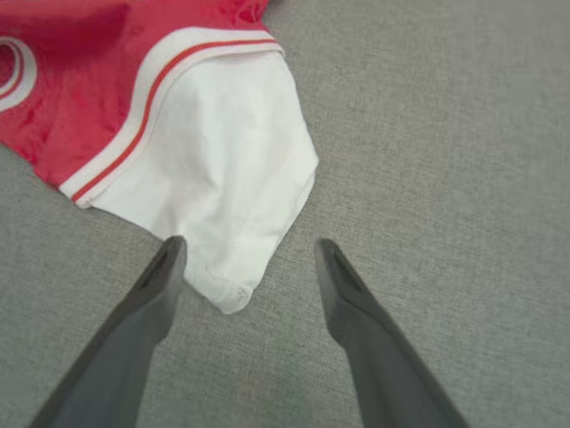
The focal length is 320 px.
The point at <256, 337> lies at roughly 14.7 cm from the camera.
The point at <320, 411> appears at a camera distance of 14.3 cm.
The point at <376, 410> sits 6.7 cm from the camera.
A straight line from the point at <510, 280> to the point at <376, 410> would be 14.2 cm long.
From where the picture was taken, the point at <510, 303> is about 17.1 cm away.
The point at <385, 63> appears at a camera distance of 20.6 cm.
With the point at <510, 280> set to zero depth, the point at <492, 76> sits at 4.4 cm.
